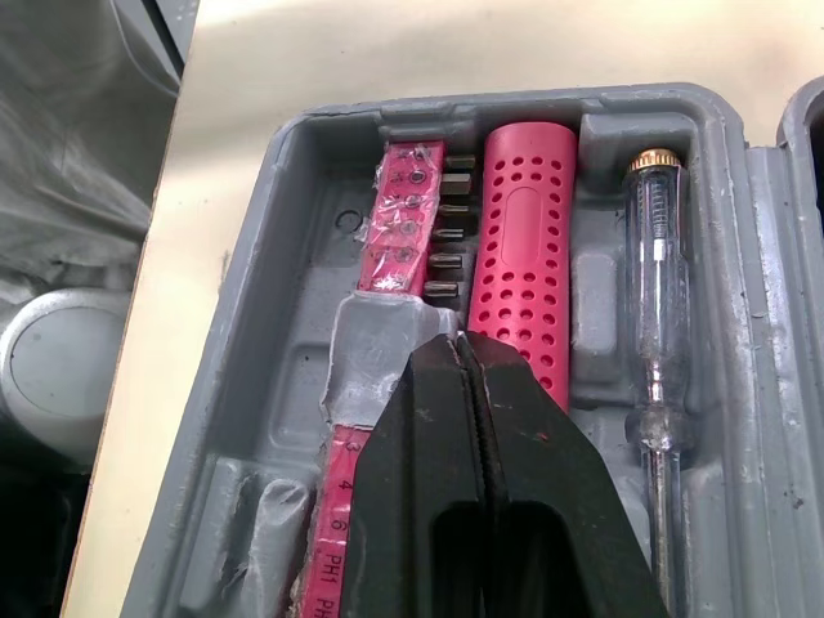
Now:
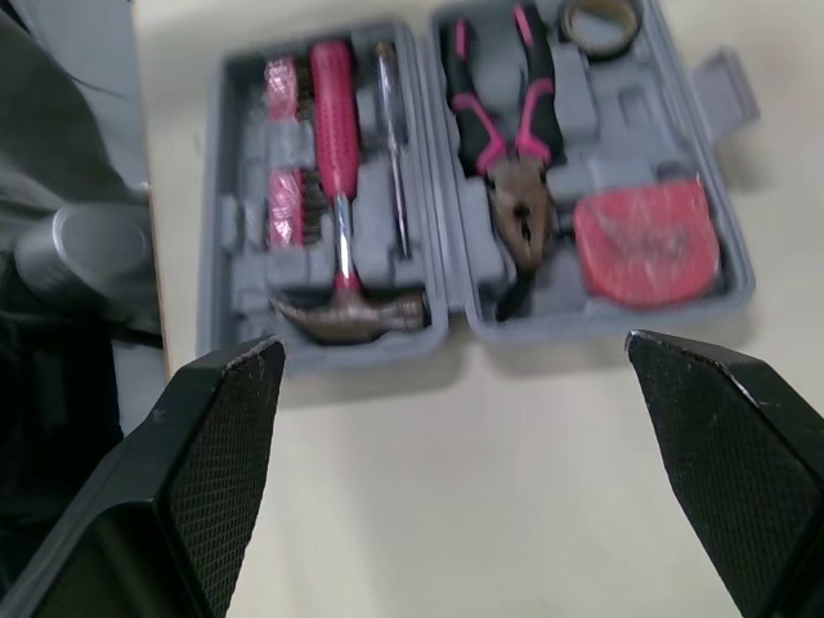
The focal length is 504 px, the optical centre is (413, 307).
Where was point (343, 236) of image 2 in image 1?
out of view
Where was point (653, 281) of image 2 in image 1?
out of view
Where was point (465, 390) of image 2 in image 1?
out of view
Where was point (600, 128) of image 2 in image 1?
out of view
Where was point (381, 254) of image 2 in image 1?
out of view
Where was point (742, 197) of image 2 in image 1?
out of view
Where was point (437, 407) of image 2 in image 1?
out of view
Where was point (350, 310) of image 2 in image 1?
out of view
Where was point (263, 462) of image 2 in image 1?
on the gripper
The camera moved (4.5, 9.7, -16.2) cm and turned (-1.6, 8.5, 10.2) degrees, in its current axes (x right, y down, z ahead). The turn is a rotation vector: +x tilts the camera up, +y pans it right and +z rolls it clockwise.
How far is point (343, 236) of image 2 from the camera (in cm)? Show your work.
Match in image 1: out of view, so can't triangulate
Depth by eye ≈ 24.8 cm
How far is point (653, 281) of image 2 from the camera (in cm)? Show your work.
Match in image 1: out of view, so can't triangulate
Depth by eye ≈ 20.7 cm
